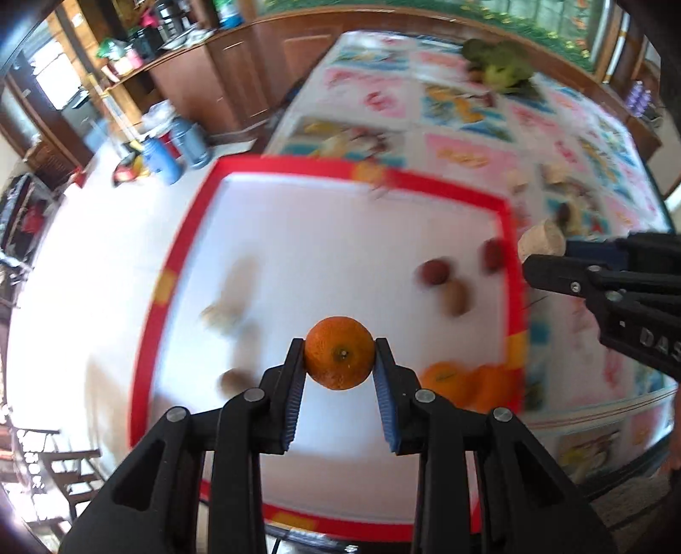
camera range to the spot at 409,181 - 19.6 centimetres.
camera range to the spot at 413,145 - 24.4 centimetres.
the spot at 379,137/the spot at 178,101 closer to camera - The spot at 379,137.
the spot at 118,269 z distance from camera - 113.7 centimetres.
